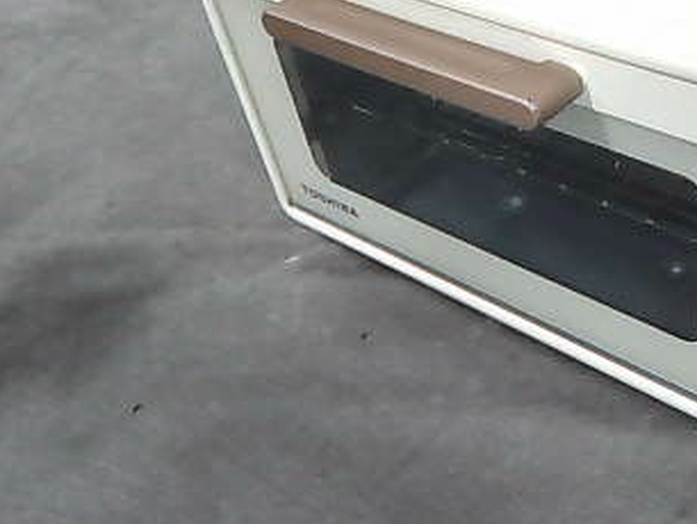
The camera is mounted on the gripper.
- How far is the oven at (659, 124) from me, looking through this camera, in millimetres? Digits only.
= 336
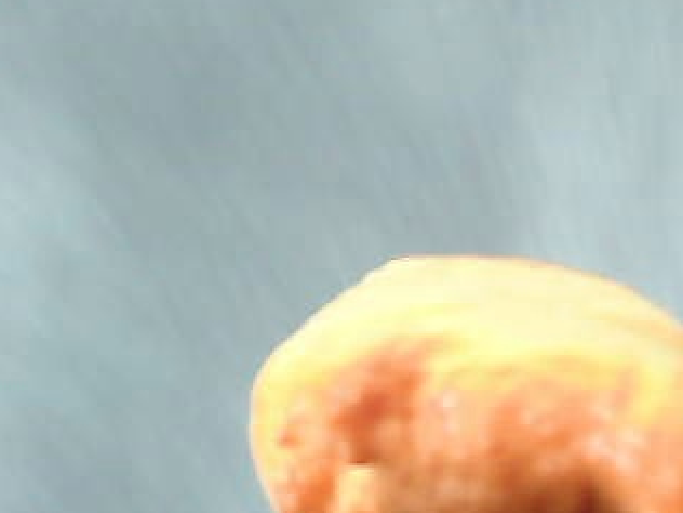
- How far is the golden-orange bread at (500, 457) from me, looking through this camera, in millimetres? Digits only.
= 78
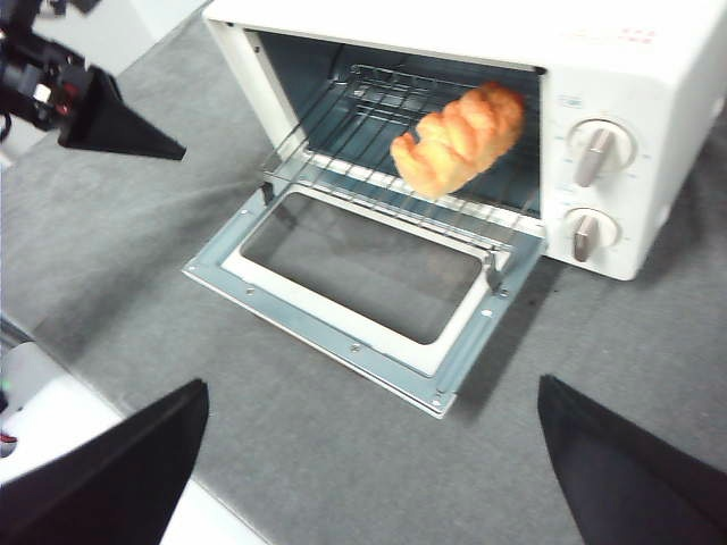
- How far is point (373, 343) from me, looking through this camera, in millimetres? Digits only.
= 390
